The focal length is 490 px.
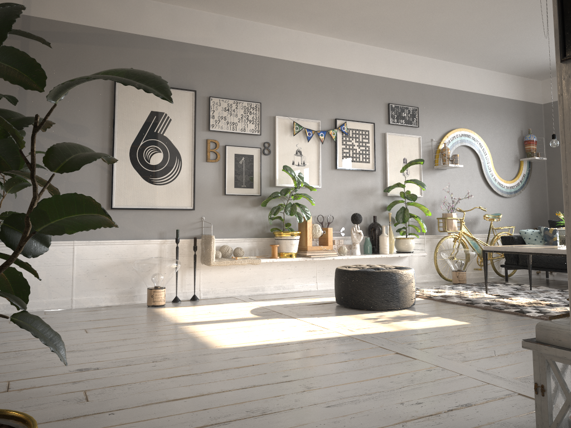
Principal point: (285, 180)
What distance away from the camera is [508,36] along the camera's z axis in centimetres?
597

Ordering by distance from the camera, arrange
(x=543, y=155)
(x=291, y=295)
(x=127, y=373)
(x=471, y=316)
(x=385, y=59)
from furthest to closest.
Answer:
(x=543, y=155) > (x=385, y=59) > (x=291, y=295) > (x=471, y=316) > (x=127, y=373)

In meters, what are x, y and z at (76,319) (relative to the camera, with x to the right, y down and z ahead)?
(-1.65, 1.09, 3.88)

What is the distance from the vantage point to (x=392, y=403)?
2.01 m

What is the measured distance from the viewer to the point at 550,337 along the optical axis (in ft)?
5.46

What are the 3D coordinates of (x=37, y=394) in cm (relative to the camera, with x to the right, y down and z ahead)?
(-107, 93, 214)

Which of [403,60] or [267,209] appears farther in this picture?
[403,60]

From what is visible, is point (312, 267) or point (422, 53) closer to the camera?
point (312, 267)

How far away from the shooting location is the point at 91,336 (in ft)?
10.7

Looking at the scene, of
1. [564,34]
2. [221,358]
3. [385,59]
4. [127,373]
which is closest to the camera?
[564,34]

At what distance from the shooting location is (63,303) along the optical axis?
14.3ft

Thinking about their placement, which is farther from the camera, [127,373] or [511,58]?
[511,58]

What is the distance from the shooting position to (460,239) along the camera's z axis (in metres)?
6.39

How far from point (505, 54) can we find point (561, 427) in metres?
5.92

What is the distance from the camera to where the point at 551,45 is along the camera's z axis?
6.28m

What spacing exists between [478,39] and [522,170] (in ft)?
7.76

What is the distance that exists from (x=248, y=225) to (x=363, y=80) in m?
2.38

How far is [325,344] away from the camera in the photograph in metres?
3.02

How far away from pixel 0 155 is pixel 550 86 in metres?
8.20

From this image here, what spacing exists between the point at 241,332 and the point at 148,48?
9.94ft

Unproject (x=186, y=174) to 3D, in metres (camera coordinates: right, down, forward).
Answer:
(-1.00, -0.06, 4.98)

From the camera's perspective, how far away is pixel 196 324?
3.67 meters

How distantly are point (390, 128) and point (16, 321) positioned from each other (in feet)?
18.8
